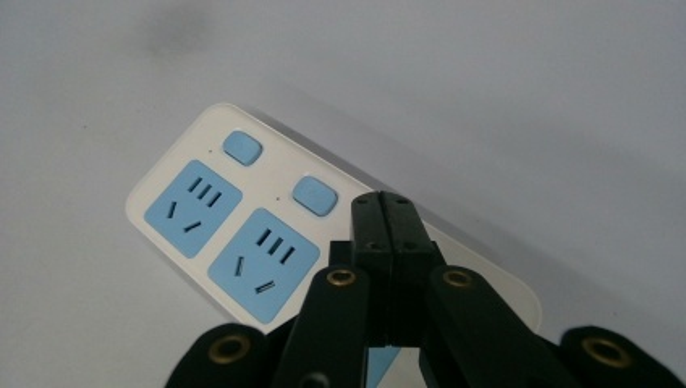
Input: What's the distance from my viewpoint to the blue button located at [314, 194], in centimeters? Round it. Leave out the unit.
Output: 14
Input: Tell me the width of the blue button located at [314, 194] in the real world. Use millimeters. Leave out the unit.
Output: 12
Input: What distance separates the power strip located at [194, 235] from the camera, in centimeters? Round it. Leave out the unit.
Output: 14
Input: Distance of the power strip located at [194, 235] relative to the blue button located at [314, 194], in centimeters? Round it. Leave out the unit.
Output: 5
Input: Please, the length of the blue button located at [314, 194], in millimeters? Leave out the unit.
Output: 18
